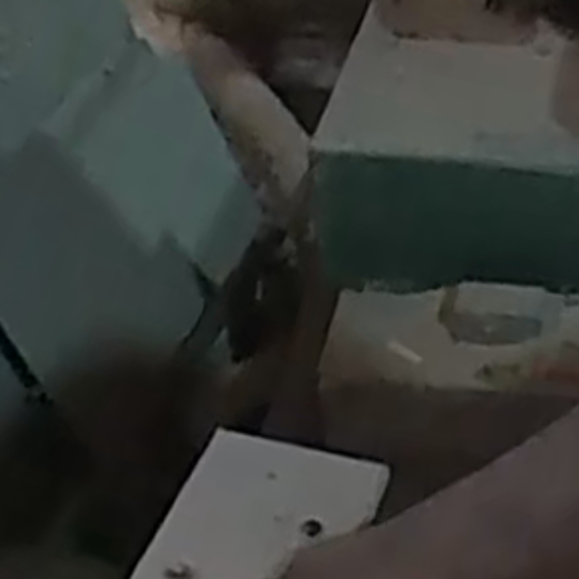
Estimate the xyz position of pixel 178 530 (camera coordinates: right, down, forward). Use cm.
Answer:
(-3.7, 8.2, 44.3)

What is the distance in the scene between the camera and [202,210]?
4.232 ft

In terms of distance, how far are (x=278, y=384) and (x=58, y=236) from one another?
0.236m

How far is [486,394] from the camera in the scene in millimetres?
789

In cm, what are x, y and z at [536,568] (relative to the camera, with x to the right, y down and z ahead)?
(6.8, 7.7, 35.0)

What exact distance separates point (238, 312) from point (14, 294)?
0.718 feet

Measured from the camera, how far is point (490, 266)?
81.5 centimetres

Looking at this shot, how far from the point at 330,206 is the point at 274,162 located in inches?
25.79

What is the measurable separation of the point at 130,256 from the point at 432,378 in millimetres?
448

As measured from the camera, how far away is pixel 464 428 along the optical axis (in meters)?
0.809

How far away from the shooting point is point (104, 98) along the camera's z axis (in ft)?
4.058

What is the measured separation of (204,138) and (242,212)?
0.283 ft

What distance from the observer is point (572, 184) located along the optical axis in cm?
76.6

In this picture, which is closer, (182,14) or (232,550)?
(232,550)

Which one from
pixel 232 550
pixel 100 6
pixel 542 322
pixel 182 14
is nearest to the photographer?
pixel 232 550

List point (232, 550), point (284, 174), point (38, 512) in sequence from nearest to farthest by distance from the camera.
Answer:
point (232, 550), point (38, 512), point (284, 174)

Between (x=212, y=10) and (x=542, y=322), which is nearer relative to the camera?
(x=542, y=322)

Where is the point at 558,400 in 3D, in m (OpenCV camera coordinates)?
(0.165, 0.069, 0.779)

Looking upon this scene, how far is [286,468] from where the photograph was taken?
46.6 centimetres

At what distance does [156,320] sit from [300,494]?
0.713 meters

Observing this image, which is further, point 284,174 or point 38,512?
point 284,174

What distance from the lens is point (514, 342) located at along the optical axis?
0.802 metres

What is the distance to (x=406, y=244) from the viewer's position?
819mm
